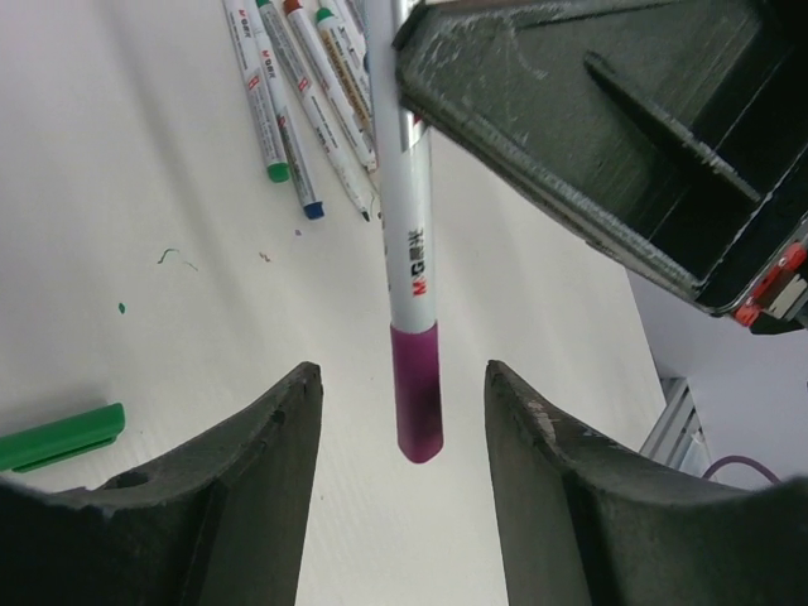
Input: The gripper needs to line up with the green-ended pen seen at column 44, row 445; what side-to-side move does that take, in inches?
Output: left: 4.8 in
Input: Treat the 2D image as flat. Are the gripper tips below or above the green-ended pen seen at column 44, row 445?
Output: above
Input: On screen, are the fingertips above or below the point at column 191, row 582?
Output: above
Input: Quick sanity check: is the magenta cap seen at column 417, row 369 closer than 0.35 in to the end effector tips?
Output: no
